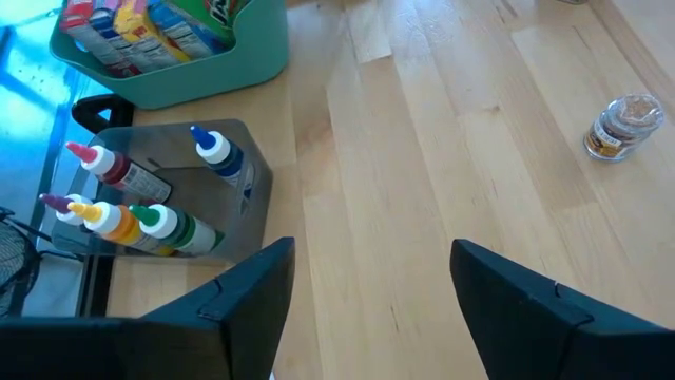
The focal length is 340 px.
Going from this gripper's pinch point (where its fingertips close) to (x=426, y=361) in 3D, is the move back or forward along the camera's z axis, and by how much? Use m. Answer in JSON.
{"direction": "forward", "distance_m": 0.184}

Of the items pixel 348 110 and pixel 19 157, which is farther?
pixel 19 157

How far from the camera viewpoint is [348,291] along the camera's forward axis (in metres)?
0.33

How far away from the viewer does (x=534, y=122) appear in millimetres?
360

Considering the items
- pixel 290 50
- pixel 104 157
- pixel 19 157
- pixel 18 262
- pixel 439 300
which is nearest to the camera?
pixel 439 300

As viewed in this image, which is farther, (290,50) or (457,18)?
(290,50)

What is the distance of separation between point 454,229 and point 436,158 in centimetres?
8.1

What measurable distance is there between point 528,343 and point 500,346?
0.01m

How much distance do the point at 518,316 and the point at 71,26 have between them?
528 millimetres

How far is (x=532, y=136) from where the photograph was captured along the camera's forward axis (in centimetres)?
35.5

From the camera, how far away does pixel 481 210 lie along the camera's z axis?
33.5 cm

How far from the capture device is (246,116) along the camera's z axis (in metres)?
0.45

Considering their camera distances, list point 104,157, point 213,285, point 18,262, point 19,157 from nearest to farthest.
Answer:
1. point 213,285
2. point 104,157
3. point 18,262
4. point 19,157

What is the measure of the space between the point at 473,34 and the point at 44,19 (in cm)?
312.1

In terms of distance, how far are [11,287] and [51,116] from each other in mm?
1042

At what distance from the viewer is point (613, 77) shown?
0.36 meters

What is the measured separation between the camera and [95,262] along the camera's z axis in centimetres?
38.9

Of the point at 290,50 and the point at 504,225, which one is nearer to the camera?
the point at 504,225

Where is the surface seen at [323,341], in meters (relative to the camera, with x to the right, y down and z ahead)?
(-0.016, 0.138, 0.318)

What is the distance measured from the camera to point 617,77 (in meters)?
0.36

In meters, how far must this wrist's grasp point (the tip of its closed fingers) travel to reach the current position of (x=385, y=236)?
0.24

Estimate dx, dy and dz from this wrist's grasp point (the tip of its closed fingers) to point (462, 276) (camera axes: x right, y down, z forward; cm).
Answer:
(2.5, 0.4, -1.3)

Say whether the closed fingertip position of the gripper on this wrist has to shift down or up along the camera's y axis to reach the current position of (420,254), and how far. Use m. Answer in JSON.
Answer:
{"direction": "down", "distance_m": 0.041}

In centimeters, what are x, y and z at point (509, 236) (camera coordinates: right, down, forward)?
(16.0, 4.1, 32.0)

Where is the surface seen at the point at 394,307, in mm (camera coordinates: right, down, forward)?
(51, 106, 317)

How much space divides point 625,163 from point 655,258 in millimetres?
92

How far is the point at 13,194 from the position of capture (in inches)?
66.81
